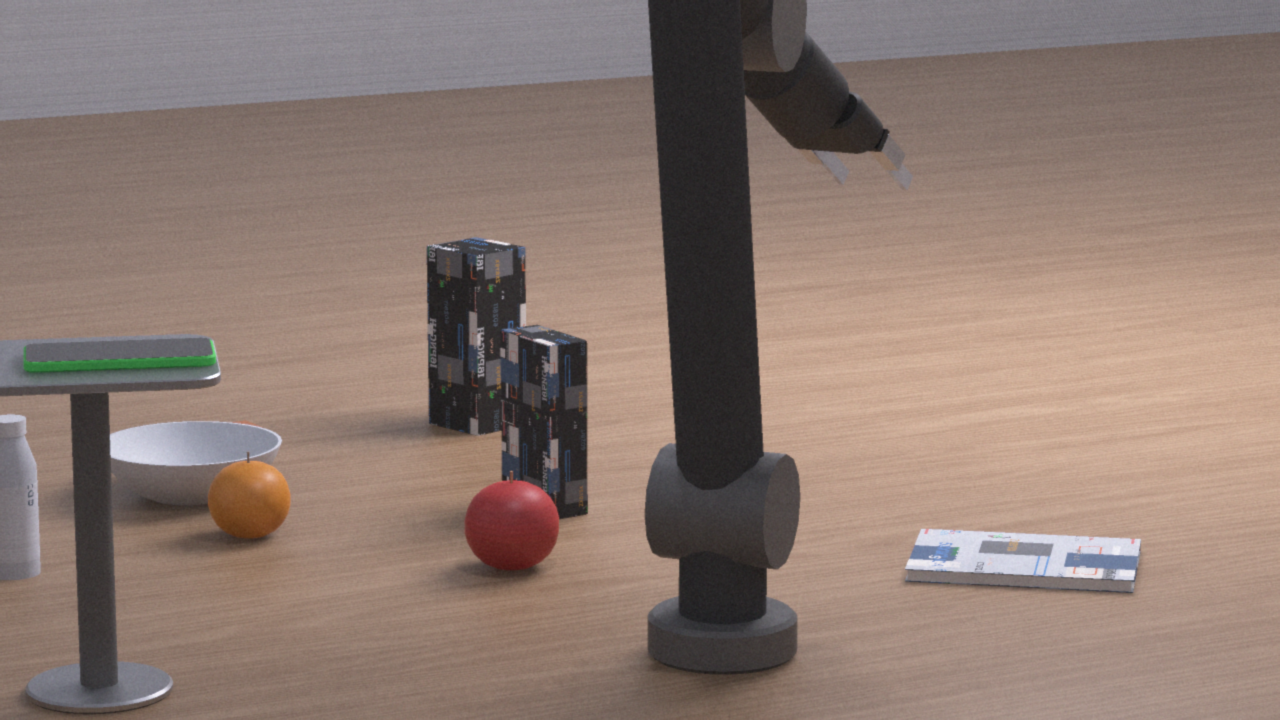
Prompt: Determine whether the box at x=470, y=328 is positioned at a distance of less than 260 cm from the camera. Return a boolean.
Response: False

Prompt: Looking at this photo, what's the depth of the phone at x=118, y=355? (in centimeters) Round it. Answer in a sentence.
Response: Looking through the camera, the phone at x=118, y=355 is about 270 cm away.

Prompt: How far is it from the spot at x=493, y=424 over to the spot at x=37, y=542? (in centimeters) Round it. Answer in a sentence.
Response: The vector from the spot at x=493, y=424 to the spot at x=37, y=542 has a length of 64 cm.

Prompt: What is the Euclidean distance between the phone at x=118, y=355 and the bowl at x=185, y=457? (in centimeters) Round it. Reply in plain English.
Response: Straight-line distance, the phone at x=118, y=355 to the bowl at x=185, y=457: 73 cm.

